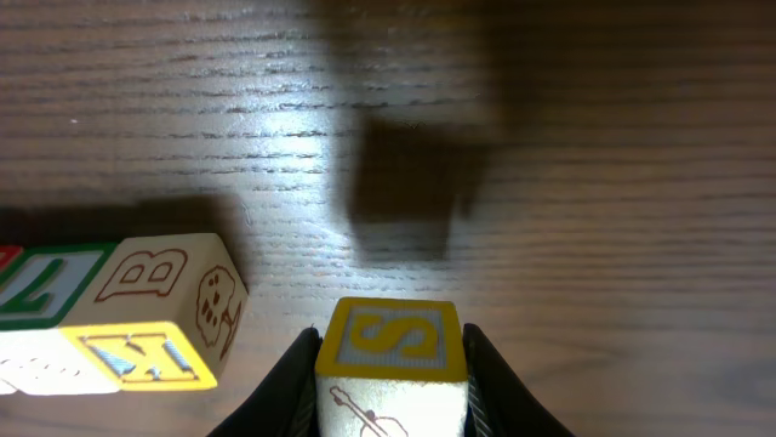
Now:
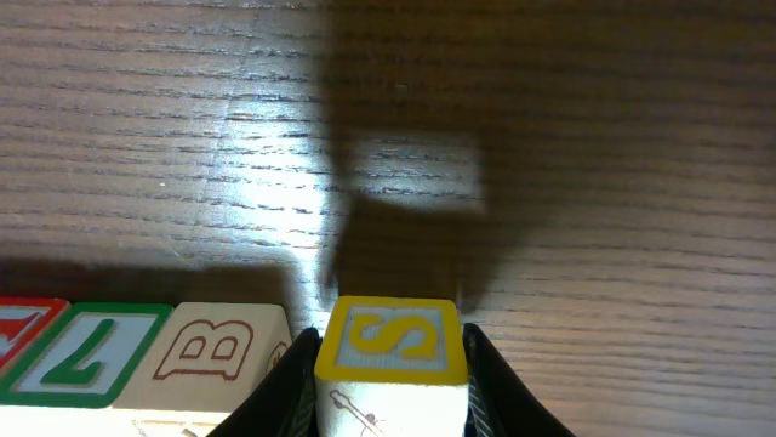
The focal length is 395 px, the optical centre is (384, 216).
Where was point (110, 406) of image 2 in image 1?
[56, 326]
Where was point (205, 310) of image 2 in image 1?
[146, 242]
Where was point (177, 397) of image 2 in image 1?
[115, 314]
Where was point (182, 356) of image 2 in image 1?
[122, 281]
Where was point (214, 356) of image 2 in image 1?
[150, 279]
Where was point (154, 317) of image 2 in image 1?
[100, 253]
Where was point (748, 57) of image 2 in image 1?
out of view
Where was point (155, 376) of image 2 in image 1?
[97, 299]
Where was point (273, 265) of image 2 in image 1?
[200, 193]
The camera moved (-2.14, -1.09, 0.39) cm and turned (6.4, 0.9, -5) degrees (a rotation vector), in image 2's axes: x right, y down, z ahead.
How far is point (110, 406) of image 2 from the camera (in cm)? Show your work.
In image 1: (56, 326)
Lens distortion: small
Corrected for the turn = (56, 326) rotated by (-6.4, -0.9, 5) degrees = (23, 346)
Parallax in x = 23 - 110 = -87 px
Pixels from centre = 23 - 384 = -361 px
Depth = (focal length * move right - pixels from centre * move ahead) / parallax = (395 * (-2.14) - (-361) * 0.39) / (-87) = (-845.3 - (-140.79)) / (-87) = -704.51 / (-87) = 8.1 cm
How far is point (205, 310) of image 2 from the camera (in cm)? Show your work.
In image 1: (146, 242)
Lens distortion: small
Corrected for the turn = (146, 242) rotated by (-6.4, -0.9, 5) degrees = (131, 266)
Parallax in x = 131 - 205 = -74 px
Pixels from centre = 131 - 384 = -253 px
Depth = (focal length * move right - pixels from centre * move ahead) / parallax = (395 * (-2.14) - (-253) * 0.39) / (-74) = (-845.3 - (-98.67)) / (-74) = -746.63 / (-74) = 10.1 cm
